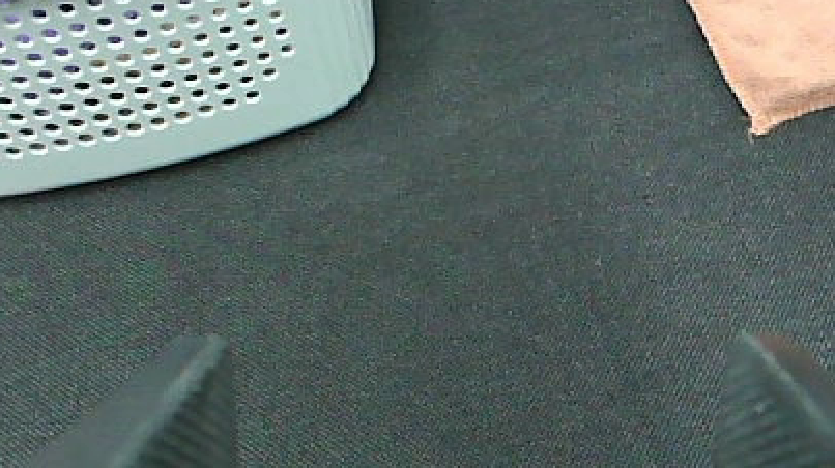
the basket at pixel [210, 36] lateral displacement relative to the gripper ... Left by 10.2 cm.
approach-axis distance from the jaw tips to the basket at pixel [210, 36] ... 30.0 cm.
